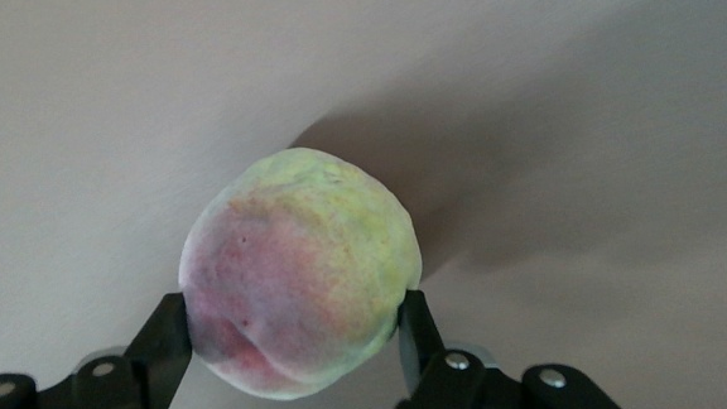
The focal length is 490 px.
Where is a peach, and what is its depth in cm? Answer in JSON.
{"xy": [302, 256], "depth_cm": 12.7}
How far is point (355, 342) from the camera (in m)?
0.128
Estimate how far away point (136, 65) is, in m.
0.196
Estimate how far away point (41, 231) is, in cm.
23.0
